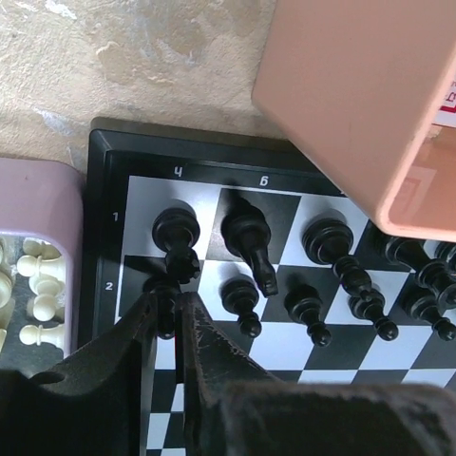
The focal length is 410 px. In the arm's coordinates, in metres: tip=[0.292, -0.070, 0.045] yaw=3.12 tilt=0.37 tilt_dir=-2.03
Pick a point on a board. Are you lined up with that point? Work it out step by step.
Board: pixel (159, 168)
Spot straight below the gripper: (167, 274)
Gap right in the picture ≈ -0.003 m
Gap up in the picture ≈ 0.045 m
Picture right, in the arm's axes = (cos(yaw), sin(yaw)) = (cos(3.12), sin(3.12)) = (-1.000, 0.022)
Picture up, in the arm's axes = (-sin(yaw), cos(yaw)) = (-0.022, -1.000)
Move = gap right · picture right + gap up · picture up = -0.003 · (-1.000, 0.022) + 0.045 · (-0.022, -1.000) = (0.002, -0.045) m
Goal = tip + move = (0.292, -0.070) + (0.002, -0.045) = (0.294, -0.115) m
Length of the move = √(0.002² + (-0.045)²) = 0.045 m
Lined up (within 0.02 m)? 0.045 ≥ 0.02, so no
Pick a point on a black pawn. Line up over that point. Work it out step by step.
Black pawn: pixel (239, 294)
Spot straight below the gripper: (167, 274)
Gap right in the picture ≈ 0.028 m
Gap up in the picture ≈ -0.009 m
Picture right, in the arm's axes = (cos(yaw), sin(yaw)) = (cos(3.12), sin(3.12)) = (-1.000, 0.022)
Picture up, in the arm's axes = (-sin(yaw), cos(yaw)) = (-0.022, -1.000)
Move = gap right · picture right + gap up · picture up = 0.028 · (-1.000, 0.022) + (-0.009) · (-0.022, -1.000) = (-0.028, 0.010) m
Goal = tip + move = (0.292, -0.070) + (-0.028, 0.010) = (0.264, -0.060) m
Length of the move = √((-0.028)² + 0.010²) = 0.030 m
Already lined up (within 0.02 m)? 0.030 ≥ 0.02, so no
